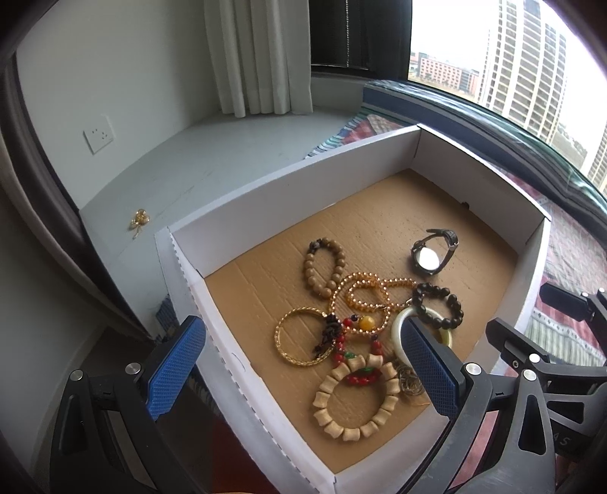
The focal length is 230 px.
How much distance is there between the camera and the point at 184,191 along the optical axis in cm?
44.4

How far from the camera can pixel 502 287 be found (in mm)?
258

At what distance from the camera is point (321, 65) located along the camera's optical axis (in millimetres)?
689

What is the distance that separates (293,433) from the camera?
0.537 feet

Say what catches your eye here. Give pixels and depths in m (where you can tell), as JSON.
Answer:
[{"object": "wall socket", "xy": [99, 134]}, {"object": "chunky wooden bracelet", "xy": [330, 424]}, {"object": "amber bead string", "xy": [364, 277]}, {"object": "small gold brooch", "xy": [139, 219], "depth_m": 0.393}, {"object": "brown bead bracelet", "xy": [309, 270]}, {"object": "gold bangle", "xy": [283, 342]}]

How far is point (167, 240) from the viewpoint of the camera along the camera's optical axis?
8.27 inches

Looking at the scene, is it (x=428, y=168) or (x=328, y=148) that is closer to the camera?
(x=428, y=168)

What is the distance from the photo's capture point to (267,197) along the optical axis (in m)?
0.277

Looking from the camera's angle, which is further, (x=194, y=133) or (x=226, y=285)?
(x=194, y=133)

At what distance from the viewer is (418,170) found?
423 millimetres

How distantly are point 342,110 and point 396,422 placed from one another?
811mm

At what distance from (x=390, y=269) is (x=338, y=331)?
0.114 meters

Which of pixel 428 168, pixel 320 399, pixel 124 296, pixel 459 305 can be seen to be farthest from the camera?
pixel 428 168

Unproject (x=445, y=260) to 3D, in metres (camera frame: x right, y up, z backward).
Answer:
(0.177, -0.010, -0.250)

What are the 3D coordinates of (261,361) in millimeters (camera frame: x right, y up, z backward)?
(-42, -117, -230)

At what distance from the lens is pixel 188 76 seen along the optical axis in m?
0.574

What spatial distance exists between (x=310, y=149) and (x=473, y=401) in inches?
21.58

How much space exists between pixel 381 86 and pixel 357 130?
20.0 centimetres
